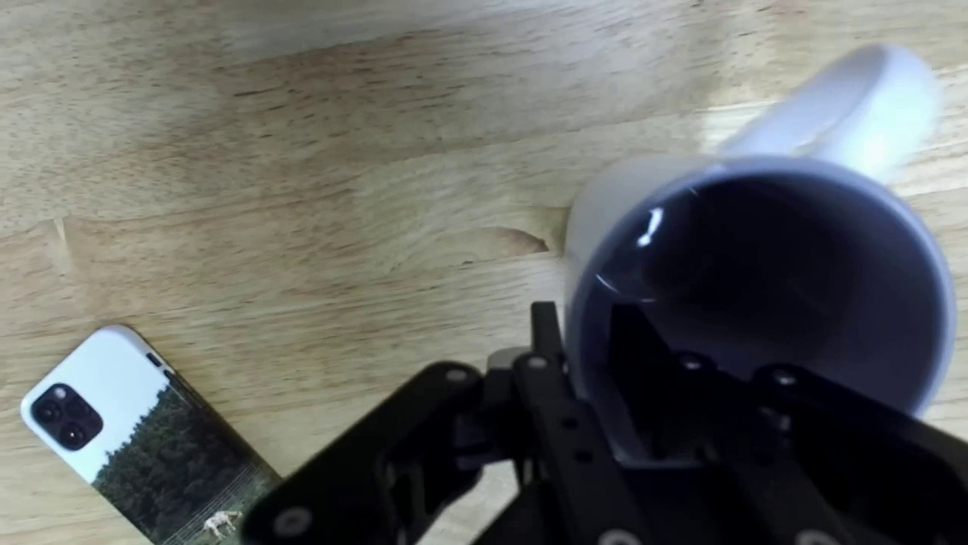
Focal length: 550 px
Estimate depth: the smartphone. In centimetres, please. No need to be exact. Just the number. 27
